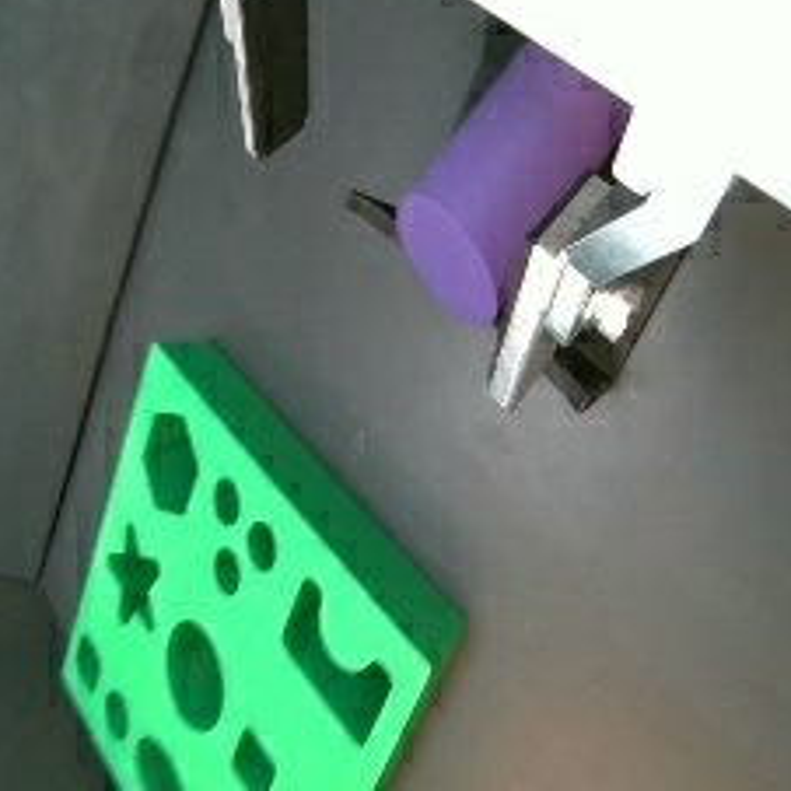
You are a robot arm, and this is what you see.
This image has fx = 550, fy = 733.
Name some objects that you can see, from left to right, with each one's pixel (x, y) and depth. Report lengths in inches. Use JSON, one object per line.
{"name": "green shape sorter board", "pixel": [243, 621], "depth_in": 12.6}
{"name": "purple cylinder", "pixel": [544, 124], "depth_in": 7.9}

